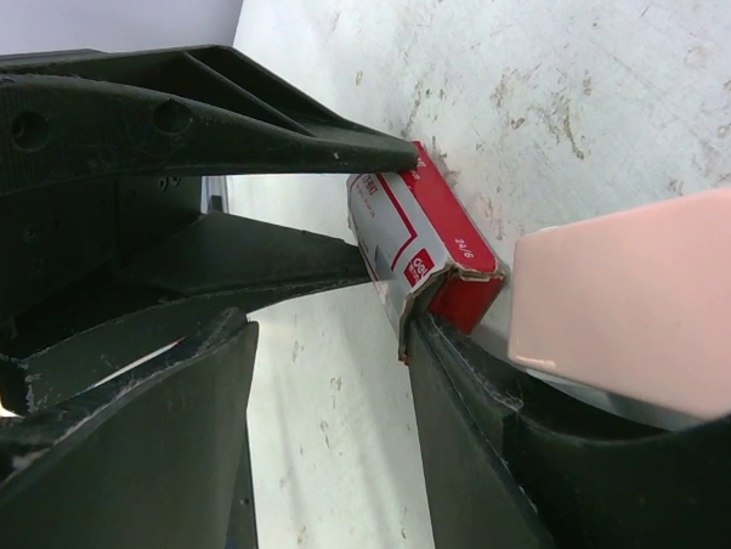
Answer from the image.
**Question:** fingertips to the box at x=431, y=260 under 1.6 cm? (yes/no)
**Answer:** No

